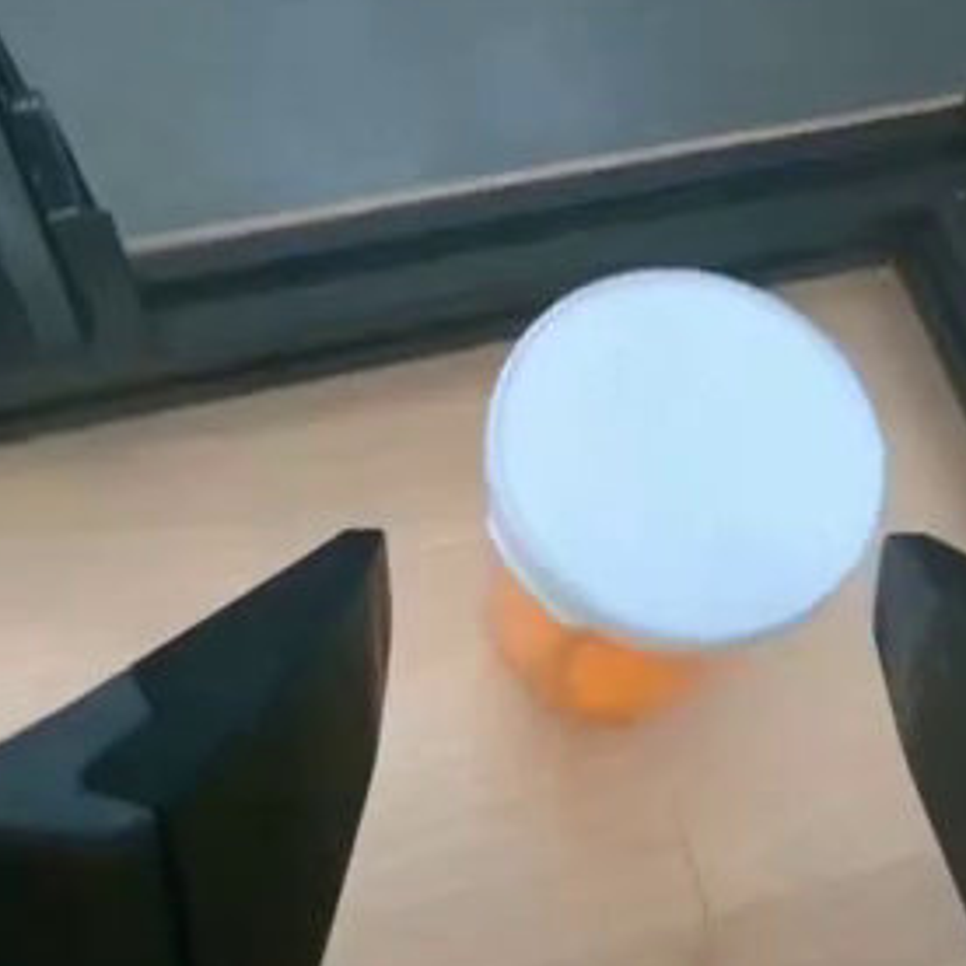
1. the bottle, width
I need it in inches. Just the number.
1.9
